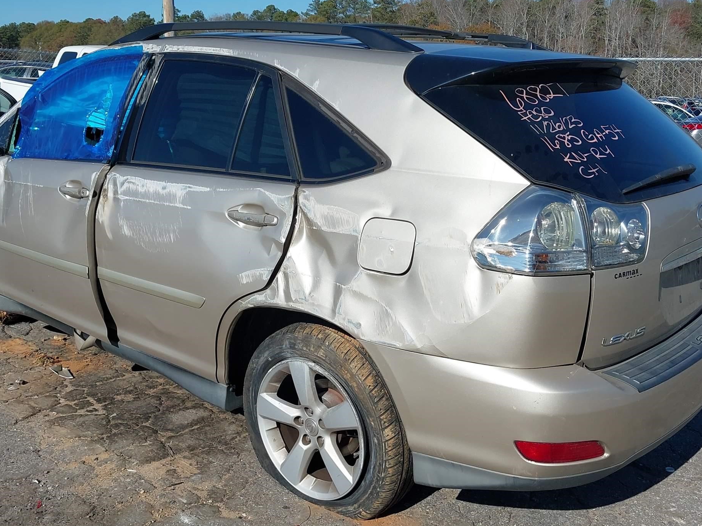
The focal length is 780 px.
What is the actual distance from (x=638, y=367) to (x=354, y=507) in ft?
3.69

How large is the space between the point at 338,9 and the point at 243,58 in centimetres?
5357

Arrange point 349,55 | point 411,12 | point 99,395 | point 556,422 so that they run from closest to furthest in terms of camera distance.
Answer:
point 556,422, point 349,55, point 99,395, point 411,12

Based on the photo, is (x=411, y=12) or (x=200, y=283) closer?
(x=200, y=283)

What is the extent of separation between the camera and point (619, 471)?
3.15 meters

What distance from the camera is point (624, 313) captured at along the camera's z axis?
8.27 feet

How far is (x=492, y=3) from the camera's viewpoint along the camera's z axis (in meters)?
53.3

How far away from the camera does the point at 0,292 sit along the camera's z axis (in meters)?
4.46

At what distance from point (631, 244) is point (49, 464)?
2498 millimetres

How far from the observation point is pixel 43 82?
412 cm

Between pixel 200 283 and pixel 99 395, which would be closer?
pixel 200 283

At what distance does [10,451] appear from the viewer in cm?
340

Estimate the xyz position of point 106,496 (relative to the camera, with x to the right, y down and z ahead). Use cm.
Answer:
(-97, 93, 306)

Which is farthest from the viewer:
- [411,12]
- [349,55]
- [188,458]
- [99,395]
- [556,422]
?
[411,12]

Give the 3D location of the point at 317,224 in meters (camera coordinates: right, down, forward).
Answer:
(-0.12, -0.14, 2.73)

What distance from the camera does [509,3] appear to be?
52.7 m

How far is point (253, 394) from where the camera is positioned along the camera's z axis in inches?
121

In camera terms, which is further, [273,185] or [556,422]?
[273,185]

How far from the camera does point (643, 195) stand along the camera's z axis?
2.63 m

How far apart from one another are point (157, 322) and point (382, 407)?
1237 mm

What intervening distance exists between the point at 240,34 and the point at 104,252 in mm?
1209

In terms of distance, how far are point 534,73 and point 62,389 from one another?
2.88m

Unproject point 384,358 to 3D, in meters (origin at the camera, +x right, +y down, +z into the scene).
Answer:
(0.11, 0.32, 2.57)
